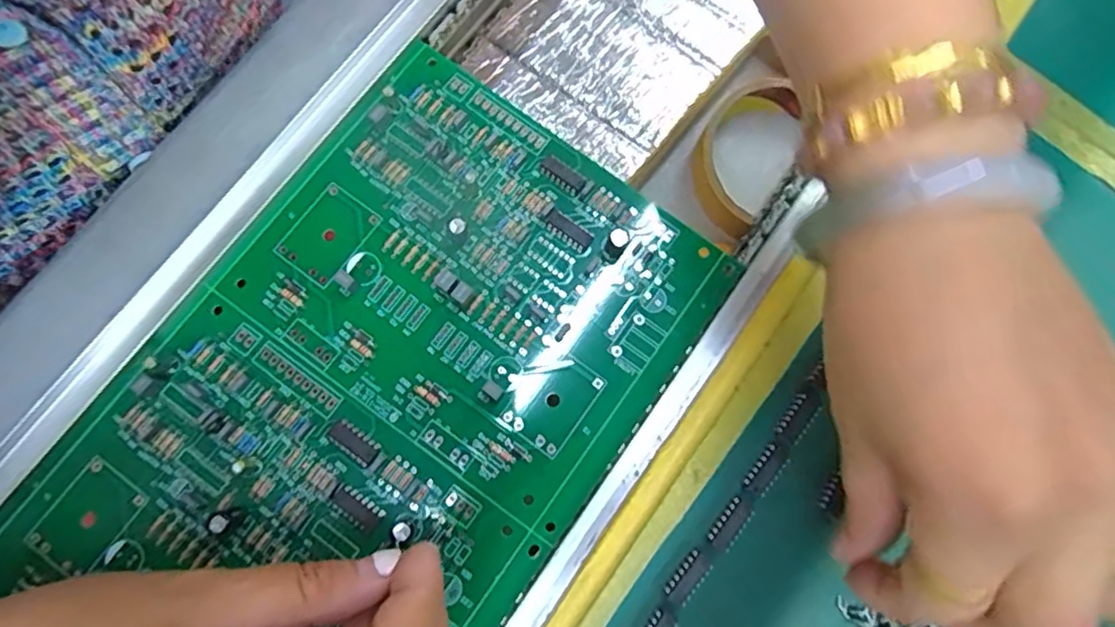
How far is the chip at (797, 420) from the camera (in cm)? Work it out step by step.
Edges: (816, 387), (778, 445)
Physical size ≈ 2.5 cm
Size in pixels = √((816 − 778)² + (445 − 387)²) = 69 px
Focal length ≈ 640 px
Distance from the camera = focal length × physical size / size in pixels = 640 × 2.5 / 69 = 23.2 cm
